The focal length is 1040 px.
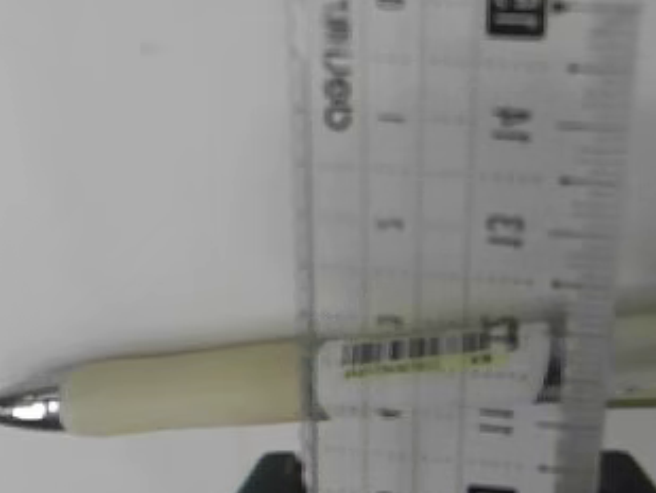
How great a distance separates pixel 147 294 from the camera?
6.28 inches

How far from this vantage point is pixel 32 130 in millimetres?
154

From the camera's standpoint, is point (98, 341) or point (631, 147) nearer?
point (631, 147)

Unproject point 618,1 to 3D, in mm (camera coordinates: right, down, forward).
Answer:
(36, -30, 126)

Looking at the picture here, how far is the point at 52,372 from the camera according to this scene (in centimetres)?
16.8

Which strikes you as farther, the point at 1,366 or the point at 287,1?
the point at 1,366

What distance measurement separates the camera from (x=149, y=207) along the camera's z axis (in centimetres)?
15.4

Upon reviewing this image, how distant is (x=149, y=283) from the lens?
0.521 ft

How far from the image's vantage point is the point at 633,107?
13.3cm

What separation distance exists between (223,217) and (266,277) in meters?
0.01

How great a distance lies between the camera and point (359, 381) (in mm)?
143

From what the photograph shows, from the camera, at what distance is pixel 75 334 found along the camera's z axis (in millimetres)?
165

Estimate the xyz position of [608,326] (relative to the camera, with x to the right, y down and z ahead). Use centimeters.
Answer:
(3.8, 1.1, 13.8)

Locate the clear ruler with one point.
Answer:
[455, 281]

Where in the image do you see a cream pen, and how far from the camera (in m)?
(192, 387), 0.154 m

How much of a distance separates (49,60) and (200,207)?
2.8cm
